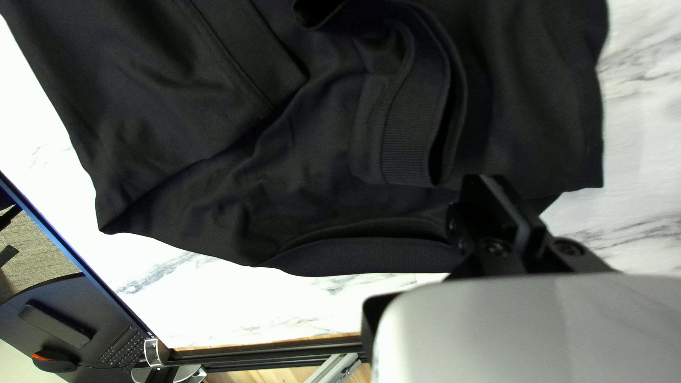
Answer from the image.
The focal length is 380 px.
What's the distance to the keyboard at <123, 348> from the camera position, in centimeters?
81.8 centimeters.

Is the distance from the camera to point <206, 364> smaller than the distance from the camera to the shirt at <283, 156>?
No.

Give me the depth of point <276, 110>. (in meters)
0.246 meters.

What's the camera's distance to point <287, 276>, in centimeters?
34.7 centimeters.

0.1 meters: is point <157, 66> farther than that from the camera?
Yes.

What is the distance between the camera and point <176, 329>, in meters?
0.416 meters.

